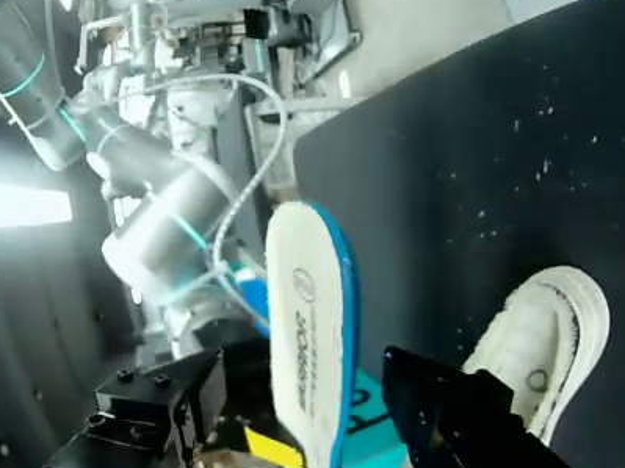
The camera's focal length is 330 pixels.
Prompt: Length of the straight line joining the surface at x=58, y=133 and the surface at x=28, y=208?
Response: ~2618 millimetres

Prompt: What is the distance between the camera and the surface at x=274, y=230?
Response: ~132 millimetres

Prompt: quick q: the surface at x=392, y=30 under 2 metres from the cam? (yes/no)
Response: yes

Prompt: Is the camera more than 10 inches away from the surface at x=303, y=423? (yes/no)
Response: no

